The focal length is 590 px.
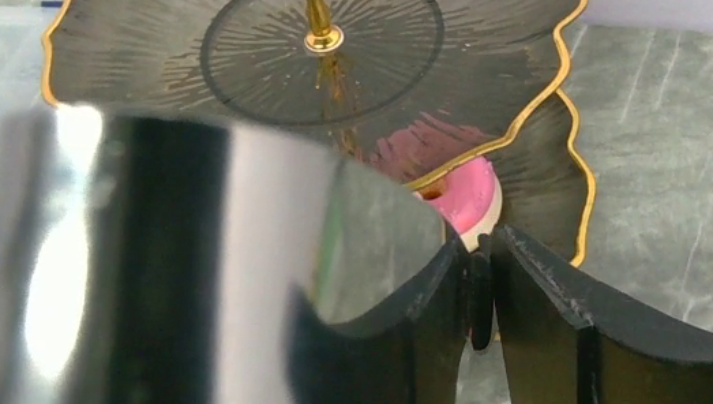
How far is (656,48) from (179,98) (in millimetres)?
315

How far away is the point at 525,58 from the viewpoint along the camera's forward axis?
0.20 meters

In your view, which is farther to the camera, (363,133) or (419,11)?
(419,11)

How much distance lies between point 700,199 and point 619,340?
0.975ft

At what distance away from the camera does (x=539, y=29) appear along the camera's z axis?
0.670 ft

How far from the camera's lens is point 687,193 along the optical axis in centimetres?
31.7

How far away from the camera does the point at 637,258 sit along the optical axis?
0.985 ft

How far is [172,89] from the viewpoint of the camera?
0.760ft

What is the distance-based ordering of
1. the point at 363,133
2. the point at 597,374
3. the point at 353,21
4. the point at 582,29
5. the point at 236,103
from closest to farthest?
the point at 597,374 < the point at 363,133 < the point at 236,103 < the point at 353,21 < the point at 582,29

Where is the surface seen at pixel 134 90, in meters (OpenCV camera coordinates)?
(-0.084, -0.042, 0.226)

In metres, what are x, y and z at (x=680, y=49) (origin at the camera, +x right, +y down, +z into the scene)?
(0.217, -0.101, 0.376)

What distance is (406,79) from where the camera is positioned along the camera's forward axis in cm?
22.2

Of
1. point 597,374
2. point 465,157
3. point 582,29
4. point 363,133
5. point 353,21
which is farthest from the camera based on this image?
point 582,29

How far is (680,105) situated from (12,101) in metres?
0.41

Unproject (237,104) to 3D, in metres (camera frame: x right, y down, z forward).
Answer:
(-0.045, -0.037, 0.228)

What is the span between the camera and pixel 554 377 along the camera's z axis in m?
0.08

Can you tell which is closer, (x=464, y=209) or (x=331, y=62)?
(x=331, y=62)

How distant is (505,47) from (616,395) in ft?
0.55

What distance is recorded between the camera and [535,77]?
189 mm

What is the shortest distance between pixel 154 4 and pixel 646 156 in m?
0.27

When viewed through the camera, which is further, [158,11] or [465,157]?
[158,11]

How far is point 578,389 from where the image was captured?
0.07 m

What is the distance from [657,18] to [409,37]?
0.25 metres
